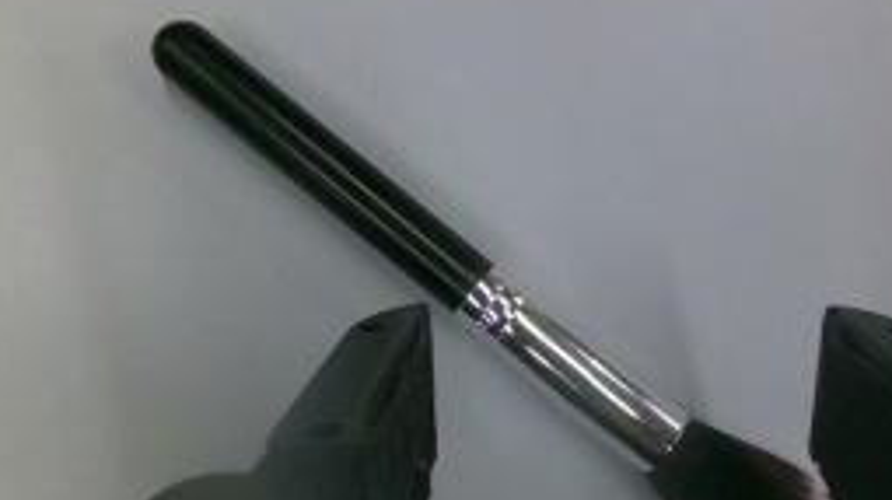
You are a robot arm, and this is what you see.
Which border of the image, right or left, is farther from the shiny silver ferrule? left
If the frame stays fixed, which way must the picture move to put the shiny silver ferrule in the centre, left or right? left
